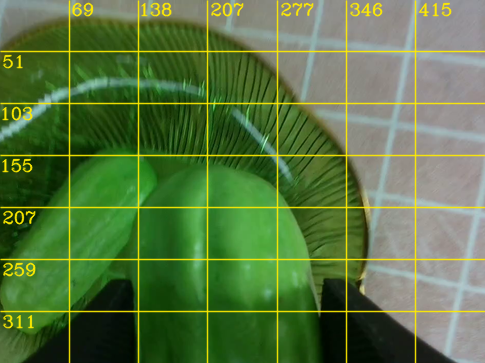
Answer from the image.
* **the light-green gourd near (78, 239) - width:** 5 cm
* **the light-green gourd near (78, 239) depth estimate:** 25 cm
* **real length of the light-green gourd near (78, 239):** 11 cm
